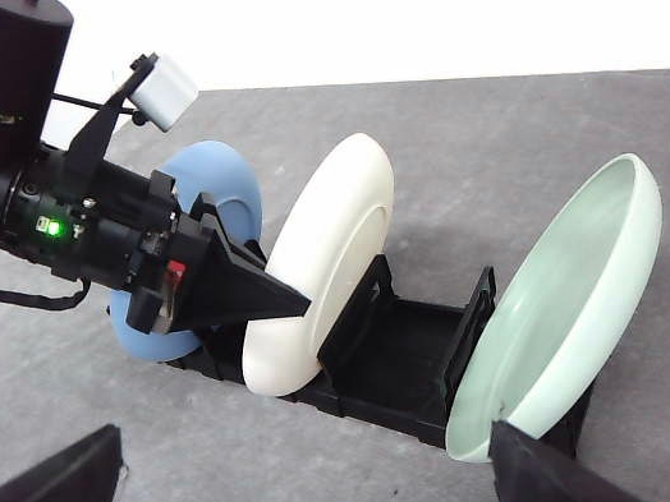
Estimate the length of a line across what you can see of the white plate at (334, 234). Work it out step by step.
Real size ≈ 18.7 cm
Edge pixels: (252, 391), (380, 147)
Apparent size = √((380 − 252)² + (391 − 147)²) = 276 px
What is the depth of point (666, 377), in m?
0.388
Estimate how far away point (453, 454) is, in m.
0.340
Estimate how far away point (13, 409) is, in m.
0.613
